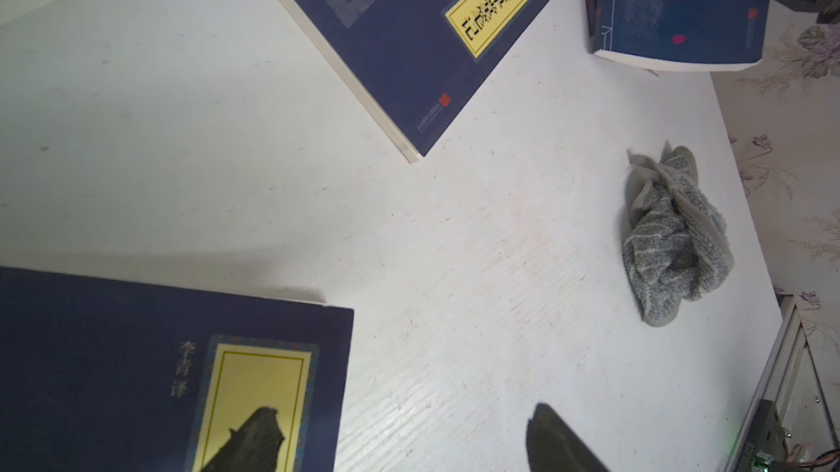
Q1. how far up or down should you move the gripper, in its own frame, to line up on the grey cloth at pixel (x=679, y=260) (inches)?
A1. down: 2.8

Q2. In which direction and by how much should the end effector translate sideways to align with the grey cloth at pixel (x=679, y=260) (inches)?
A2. right: 8.6

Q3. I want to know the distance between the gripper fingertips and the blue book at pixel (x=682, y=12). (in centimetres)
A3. 39.7

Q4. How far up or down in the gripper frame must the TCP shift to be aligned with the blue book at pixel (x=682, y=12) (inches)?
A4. up: 3.8

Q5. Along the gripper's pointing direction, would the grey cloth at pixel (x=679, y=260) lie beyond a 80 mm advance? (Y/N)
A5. Y

